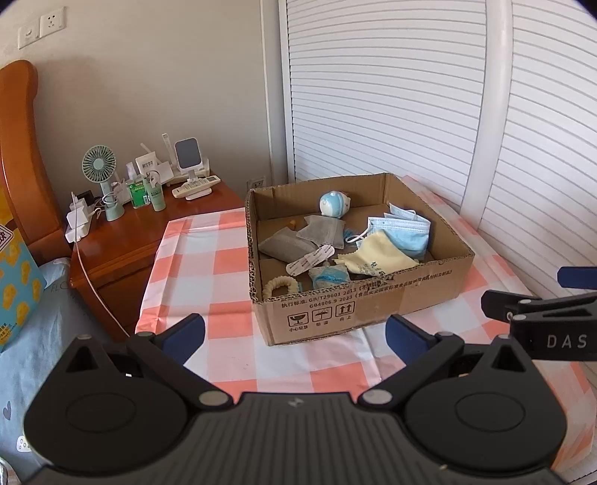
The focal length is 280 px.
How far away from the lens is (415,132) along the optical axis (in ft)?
1.828

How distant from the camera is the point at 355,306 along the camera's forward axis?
27.6cm

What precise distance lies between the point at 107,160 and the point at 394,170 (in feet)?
2.485

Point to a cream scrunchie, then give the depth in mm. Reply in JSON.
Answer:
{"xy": [280, 282], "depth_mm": 335}

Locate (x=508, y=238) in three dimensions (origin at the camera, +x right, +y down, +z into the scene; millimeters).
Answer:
(401, -23, 414)

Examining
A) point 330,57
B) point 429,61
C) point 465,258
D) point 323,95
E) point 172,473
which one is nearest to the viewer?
point 172,473

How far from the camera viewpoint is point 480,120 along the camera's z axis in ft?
1.245

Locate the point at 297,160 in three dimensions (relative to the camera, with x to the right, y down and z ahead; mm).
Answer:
(4, -352, 1052)

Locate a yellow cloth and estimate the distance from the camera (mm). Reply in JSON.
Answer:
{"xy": [377, 257], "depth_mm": 343}

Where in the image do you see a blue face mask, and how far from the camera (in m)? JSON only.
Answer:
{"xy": [404, 232], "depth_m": 0.352}

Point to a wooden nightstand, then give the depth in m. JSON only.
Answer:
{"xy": [123, 231], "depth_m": 0.606}

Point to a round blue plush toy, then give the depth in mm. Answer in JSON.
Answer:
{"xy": [333, 204], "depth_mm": 437}

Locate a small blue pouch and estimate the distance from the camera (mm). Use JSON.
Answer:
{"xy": [330, 276], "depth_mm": 324}

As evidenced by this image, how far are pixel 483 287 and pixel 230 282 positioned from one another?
36.3 cm

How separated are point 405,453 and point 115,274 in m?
0.649

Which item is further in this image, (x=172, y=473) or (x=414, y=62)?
(x=414, y=62)

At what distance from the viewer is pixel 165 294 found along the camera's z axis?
35.5cm

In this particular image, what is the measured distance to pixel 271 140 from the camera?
103.6 centimetres

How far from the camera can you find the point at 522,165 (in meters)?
0.341

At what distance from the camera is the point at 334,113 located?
765 millimetres

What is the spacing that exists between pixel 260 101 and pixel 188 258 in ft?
2.507

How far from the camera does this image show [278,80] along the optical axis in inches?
35.35

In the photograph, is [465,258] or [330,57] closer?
[465,258]
